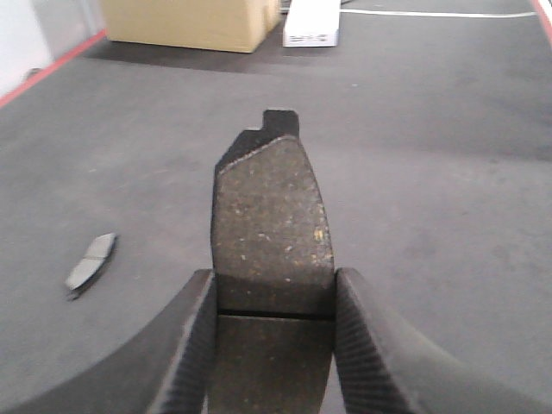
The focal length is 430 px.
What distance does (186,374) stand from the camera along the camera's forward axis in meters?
0.084

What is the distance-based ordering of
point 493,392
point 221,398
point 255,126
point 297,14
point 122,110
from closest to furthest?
point 493,392 < point 221,398 < point 255,126 < point 122,110 < point 297,14

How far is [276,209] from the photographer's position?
124 mm

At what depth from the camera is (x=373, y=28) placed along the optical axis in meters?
1.220

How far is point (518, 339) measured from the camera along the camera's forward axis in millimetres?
494

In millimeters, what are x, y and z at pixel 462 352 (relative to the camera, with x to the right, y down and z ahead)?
(211, 180, 487)

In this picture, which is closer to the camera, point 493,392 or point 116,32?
point 493,392

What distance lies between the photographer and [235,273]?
0.396 ft

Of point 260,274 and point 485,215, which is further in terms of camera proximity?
point 485,215

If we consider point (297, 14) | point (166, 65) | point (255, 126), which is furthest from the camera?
point (297, 14)

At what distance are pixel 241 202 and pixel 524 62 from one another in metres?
1.111

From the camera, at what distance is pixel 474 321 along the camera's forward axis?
20.25 inches

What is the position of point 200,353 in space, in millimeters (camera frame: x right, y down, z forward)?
(-17, 37, 99)

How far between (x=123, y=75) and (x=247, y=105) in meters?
0.379

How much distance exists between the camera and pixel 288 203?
125 millimetres

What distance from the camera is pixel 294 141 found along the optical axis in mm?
132

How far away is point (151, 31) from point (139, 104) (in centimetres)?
34.0

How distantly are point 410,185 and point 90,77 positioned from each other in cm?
85.1

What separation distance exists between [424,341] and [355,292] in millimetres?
24

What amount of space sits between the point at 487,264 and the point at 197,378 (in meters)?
0.569

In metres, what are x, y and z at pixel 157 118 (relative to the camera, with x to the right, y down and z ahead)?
(-0.256, -0.161, 0.927)

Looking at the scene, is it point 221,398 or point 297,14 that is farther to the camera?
point 297,14

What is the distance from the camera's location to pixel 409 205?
2.202 ft
